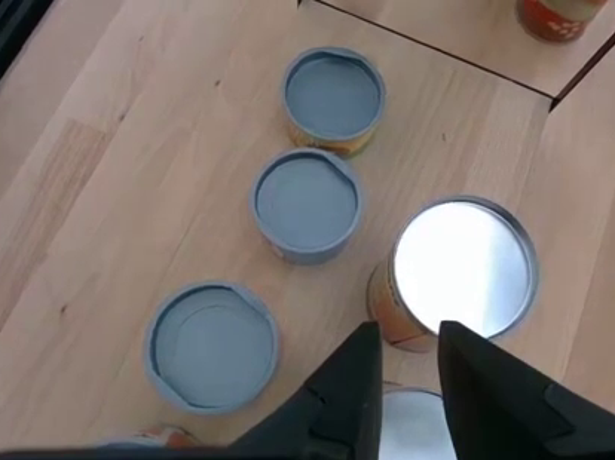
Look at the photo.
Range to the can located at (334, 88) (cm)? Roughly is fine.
30
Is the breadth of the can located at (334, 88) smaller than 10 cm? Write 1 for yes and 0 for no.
1
